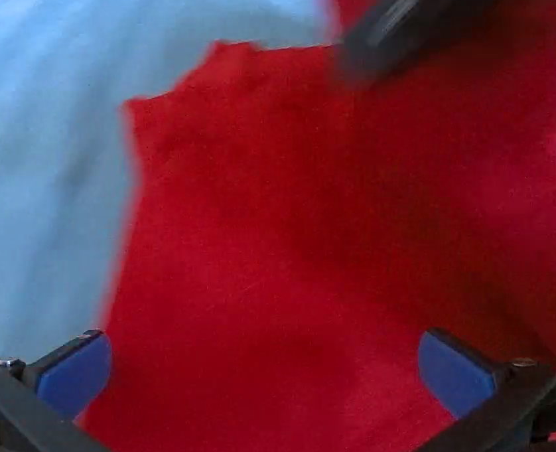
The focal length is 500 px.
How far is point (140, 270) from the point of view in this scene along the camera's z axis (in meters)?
0.19

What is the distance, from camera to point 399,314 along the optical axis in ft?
0.60

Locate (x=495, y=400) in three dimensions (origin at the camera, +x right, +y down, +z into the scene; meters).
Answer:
(0.040, 0.032, 0.081)

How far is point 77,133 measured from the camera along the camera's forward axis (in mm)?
245

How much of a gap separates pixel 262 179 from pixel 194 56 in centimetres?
12.8

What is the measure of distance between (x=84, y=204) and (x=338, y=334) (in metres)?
0.13

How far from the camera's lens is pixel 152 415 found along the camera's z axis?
0.15 metres

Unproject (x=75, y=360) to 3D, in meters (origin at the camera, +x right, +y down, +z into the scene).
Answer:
(-0.051, 0.034, 0.113)

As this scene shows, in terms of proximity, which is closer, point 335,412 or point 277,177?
point 335,412

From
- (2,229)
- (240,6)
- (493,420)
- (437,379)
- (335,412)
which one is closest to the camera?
(493,420)

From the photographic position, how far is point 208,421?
0.504 feet

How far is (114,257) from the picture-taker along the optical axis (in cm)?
19.4

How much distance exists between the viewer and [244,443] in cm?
14.9

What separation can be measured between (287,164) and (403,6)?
145 mm

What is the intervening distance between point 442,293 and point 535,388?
0.11 metres

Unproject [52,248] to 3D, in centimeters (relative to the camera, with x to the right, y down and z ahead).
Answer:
(-9.6, 1.0, 19.4)

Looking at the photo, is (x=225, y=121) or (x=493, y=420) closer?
(x=493, y=420)

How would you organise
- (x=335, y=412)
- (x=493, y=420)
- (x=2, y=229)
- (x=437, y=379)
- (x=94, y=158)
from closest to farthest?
(x=493, y=420), (x=437, y=379), (x=335, y=412), (x=2, y=229), (x=94, y=158)

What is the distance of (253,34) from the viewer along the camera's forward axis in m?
0.33

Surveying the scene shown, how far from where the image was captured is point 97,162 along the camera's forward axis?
23.2cm

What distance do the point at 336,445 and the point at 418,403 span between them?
1.27 inches

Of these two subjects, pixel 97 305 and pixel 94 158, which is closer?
pixel 97 305

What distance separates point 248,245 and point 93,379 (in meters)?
0.09
